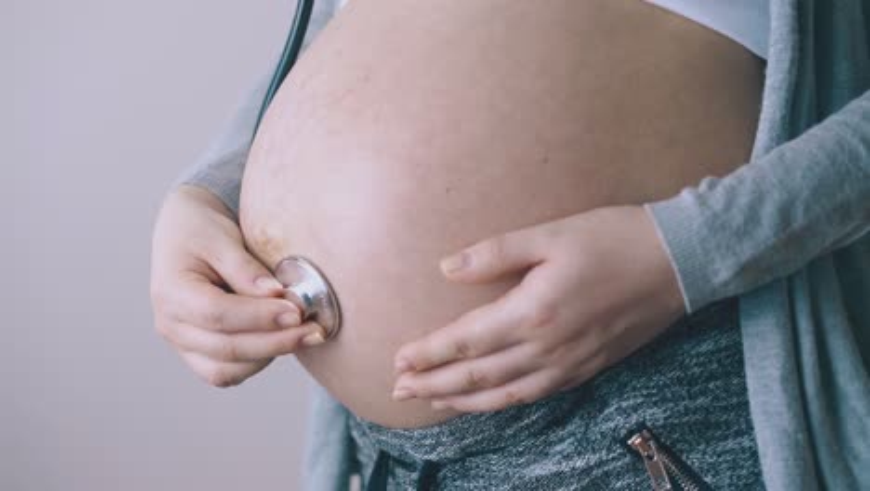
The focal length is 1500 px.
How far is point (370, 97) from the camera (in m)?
0.755
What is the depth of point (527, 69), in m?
0.735
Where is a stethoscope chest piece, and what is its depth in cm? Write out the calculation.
Pixel: (311, 292)
Edge pixels: (283, 259), (337, 331)
Apparent size = sqrt((337 - 283)^2 + (331 - 259)^2) = 90 px
True size ≈ 4.5 cm
Depth = focal length * true size / apparent size = 1500 * 4.5 / 90 = 75.0 cm
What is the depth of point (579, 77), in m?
0.732
